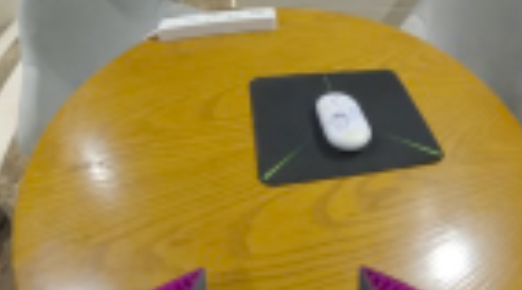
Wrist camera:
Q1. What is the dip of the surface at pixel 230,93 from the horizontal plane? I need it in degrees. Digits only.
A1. 0

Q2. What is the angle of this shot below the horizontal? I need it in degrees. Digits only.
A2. 49

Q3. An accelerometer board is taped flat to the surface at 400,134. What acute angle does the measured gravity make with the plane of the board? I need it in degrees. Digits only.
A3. 88

